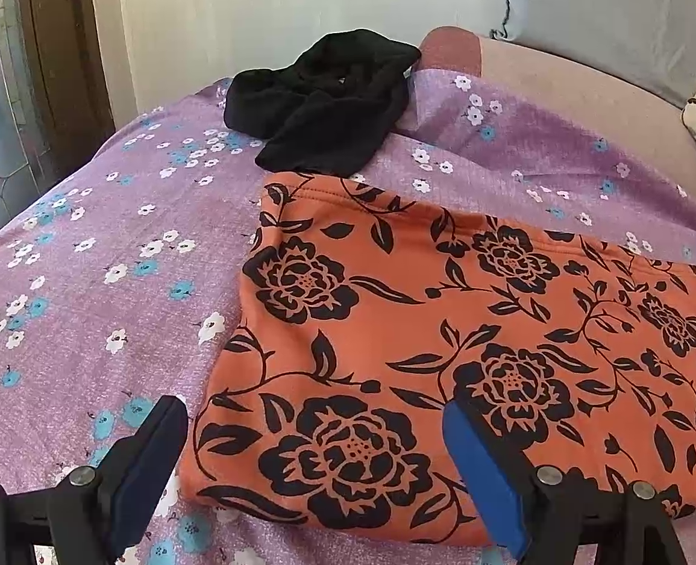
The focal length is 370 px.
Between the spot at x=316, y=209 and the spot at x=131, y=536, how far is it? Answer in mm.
Around 242 millimetres
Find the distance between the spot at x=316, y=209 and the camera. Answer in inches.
Around 10.6 inches
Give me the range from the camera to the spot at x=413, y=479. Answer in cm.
Around 14.5 centimetres
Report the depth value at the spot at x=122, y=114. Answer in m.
Around 0.874 metres
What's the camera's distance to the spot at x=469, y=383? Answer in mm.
Around 190 millimetres
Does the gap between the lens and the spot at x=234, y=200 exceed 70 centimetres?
No
